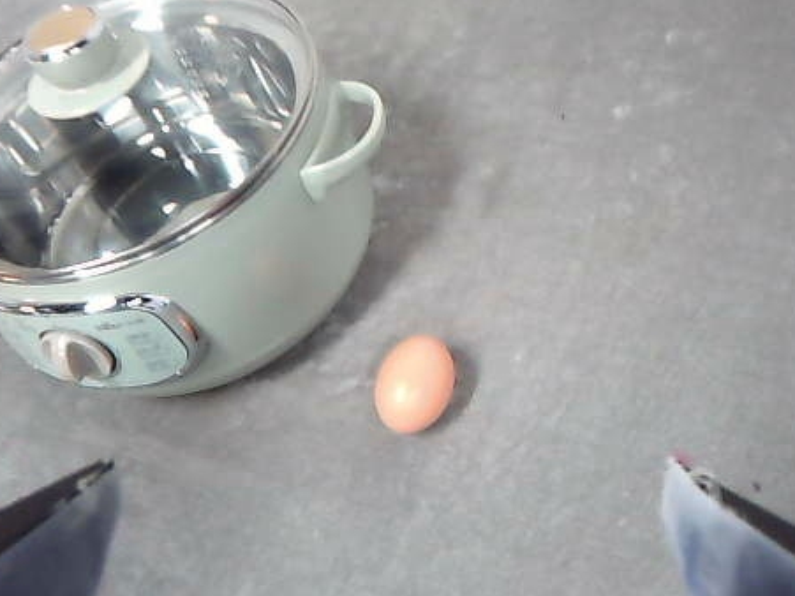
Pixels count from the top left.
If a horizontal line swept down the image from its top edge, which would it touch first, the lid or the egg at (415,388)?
the lid
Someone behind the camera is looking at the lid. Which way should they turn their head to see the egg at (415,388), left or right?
right
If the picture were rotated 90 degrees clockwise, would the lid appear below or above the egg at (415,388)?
above
